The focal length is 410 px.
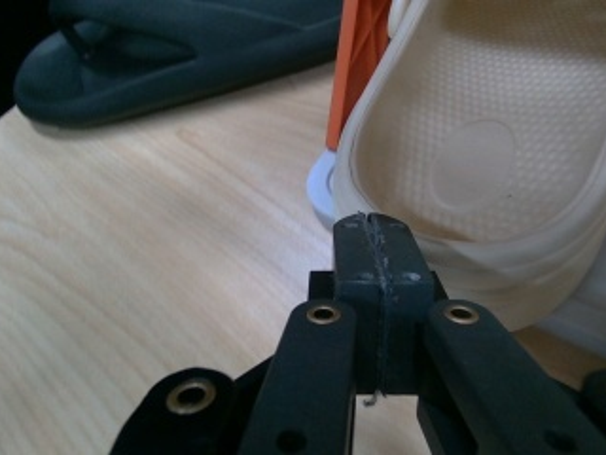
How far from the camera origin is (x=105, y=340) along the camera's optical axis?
0.190 meters

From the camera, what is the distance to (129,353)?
183 mm

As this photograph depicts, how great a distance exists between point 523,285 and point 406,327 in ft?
0.130

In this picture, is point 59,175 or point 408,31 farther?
point 59,175

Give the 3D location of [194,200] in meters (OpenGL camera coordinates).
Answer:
(-0.056, 0.014, -0.220)

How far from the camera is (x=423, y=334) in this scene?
0.074 metres

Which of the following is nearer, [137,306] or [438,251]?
[438,251]

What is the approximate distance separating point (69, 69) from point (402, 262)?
0.307 metres

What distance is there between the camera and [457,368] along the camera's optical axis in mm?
59

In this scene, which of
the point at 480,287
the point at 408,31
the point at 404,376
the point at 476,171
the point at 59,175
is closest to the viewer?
the point at 404,376

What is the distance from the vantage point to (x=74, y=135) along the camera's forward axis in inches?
11.25

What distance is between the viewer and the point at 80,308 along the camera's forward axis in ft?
0.673

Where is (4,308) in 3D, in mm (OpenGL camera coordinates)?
(-151, -41, -221)

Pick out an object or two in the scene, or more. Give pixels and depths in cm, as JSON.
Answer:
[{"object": "cream clog", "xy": [491, 143], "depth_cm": 12.9}]

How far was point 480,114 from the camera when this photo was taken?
5.46 inches

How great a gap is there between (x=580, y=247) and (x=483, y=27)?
0.356 ft

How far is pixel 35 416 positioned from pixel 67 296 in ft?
0.179

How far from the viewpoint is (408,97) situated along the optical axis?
148 millimetres
